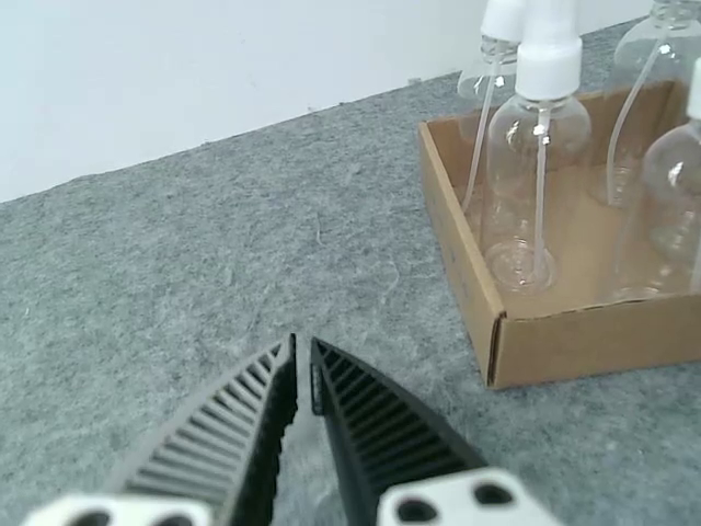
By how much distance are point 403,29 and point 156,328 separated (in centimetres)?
31.7

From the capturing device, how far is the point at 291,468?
20.7cm

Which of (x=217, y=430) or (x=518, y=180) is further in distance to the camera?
(x=518, y=180)

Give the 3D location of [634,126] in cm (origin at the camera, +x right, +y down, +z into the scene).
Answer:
(16.2, -7.8, 28.1)

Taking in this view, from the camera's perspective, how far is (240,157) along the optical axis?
407mm

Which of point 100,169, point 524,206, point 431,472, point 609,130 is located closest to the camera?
point 431,472

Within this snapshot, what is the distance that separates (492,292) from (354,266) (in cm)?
11.2

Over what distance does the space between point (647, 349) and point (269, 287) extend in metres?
0.190

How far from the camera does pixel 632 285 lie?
0.247m

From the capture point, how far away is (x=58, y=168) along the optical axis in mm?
412

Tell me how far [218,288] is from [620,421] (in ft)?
0.707

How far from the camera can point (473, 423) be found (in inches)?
8.26

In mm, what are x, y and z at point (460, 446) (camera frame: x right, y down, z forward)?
(20, 32, 87)

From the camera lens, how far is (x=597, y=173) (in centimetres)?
31.2

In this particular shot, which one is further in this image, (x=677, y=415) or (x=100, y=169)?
(x=100, y=169)

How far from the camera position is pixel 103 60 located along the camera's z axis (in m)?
0.374

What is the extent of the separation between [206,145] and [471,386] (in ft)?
1.044

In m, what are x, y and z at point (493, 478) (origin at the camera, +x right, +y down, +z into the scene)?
(0.022, 0.033, 0.076)

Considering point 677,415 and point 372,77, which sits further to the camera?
point 372,77

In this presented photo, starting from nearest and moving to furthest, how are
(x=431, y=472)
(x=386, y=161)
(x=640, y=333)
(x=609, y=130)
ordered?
(x=431, y=472) < (x=640, y=333) < (x=609, y=130) < (x=386, y=161)

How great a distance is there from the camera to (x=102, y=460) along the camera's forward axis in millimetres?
224

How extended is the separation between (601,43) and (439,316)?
1.177 ft

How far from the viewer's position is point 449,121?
289 mm
